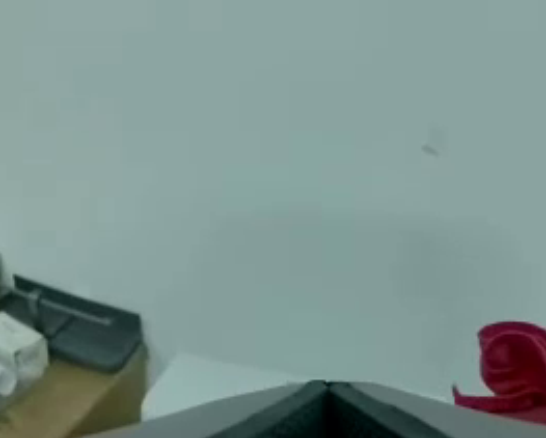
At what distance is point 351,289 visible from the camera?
1.494ft

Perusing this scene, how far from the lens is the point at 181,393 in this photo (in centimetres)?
32.0

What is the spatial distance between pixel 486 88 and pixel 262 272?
0.46m

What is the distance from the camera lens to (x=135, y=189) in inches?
19.05

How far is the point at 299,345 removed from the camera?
1.550 feet

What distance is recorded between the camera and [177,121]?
0.47 meters

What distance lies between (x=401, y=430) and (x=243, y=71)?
47.6 cm

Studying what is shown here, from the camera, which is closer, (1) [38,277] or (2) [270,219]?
(2) [270,219]

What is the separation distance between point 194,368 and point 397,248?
32.9 cm

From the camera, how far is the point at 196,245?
480mm

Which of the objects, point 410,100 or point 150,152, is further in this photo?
point 150,152

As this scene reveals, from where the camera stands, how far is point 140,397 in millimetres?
489

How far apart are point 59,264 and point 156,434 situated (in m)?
0.56

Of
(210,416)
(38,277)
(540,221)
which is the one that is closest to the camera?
(210,416)

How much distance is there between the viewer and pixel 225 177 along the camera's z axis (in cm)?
46.5

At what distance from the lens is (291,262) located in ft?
1.52

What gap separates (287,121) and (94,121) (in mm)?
317

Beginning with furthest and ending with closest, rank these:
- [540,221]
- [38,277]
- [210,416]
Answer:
1. [38,277]
2. [540,221]
3. [210,416]

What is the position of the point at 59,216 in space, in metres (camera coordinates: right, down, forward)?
(-0.372, -0.005, 0.506)

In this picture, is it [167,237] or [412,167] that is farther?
[167,237]

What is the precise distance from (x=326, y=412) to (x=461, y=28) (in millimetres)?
553

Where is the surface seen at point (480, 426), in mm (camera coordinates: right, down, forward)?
(54, 57, 63)

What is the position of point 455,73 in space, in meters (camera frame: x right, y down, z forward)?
(0.273, -0.228, 0.407)
